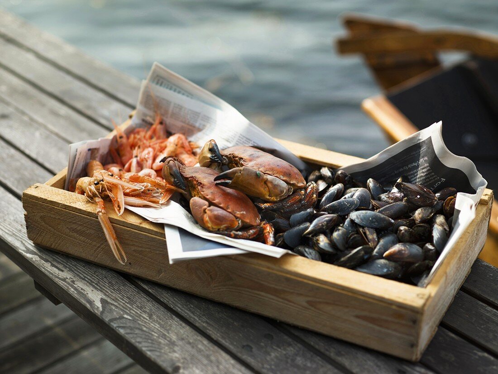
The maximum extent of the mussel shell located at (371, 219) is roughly 6 cm.
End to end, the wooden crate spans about 53 cm.
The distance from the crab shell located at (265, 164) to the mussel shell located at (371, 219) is 16 cm.
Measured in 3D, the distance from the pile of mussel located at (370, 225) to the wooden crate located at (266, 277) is 15 cm.
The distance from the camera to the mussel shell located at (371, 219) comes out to 109 cm.
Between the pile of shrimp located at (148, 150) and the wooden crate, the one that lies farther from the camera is the pile of shrimp.
